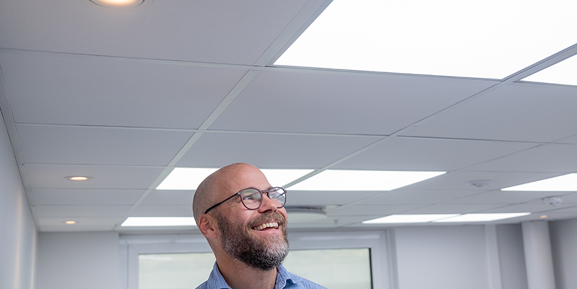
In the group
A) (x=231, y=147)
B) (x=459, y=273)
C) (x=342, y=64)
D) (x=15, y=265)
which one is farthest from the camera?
(x=459, y=273)

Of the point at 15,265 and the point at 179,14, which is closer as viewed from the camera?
the point at 179,14

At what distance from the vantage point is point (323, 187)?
342cm

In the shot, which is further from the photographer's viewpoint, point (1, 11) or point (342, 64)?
point (342, 64)

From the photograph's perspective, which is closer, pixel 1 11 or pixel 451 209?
pixel 1 11

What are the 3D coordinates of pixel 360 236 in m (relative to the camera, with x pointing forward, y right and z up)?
(6.36, 0.87, -1.10)

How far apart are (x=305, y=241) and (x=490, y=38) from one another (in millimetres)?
4965

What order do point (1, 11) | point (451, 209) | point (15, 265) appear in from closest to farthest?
point (1, 11)
point (15, 265)
point (451, 209)

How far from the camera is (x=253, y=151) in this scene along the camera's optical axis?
238cm

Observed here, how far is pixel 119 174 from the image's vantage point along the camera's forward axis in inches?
110

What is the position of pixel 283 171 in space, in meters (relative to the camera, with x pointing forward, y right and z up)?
(2.89, -0.03, -0.15)

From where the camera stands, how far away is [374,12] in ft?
3.88

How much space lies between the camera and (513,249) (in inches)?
267

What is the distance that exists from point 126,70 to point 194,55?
22 cm

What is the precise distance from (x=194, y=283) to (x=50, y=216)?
1.90m

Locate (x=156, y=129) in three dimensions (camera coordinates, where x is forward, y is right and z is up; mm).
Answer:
(1988, -498, 58)

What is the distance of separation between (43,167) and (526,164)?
2522mm

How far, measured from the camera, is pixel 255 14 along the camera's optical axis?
3.77ft

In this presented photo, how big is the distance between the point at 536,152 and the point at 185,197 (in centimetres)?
218

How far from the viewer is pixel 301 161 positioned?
2.63 meters

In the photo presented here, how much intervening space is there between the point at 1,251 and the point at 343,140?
4.72ft

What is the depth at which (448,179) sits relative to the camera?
327 centimetres

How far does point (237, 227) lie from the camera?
1.27 m
